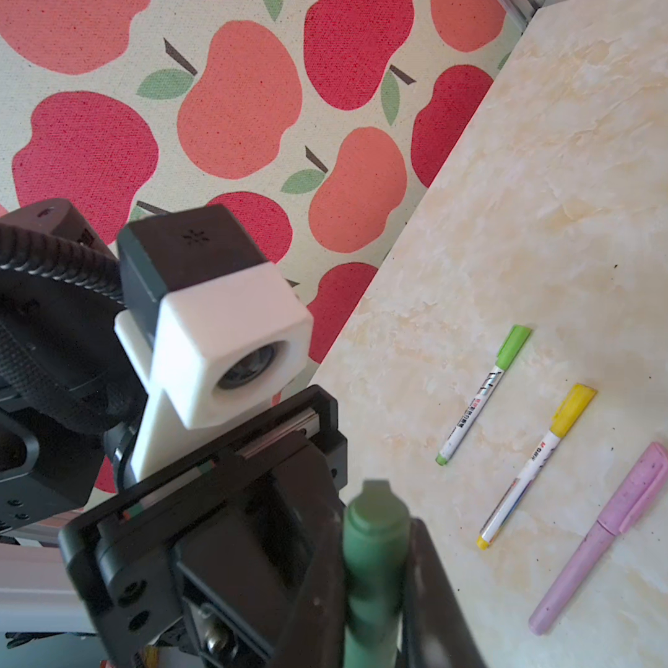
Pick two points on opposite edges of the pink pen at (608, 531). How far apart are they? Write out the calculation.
True span ≈ 13.6 cm
Edge pixels: (535, 634), (666, 451)
Span in the image = √((666 − 535)² + (634 − 451)²) = 225 px
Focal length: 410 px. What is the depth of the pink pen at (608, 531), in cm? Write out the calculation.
Depth = focal length × true span / span in the image = 410 × 13.6 / 225 = 24.8 cm
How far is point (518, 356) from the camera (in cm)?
37.0
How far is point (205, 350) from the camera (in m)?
0.087
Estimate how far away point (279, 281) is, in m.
0.104
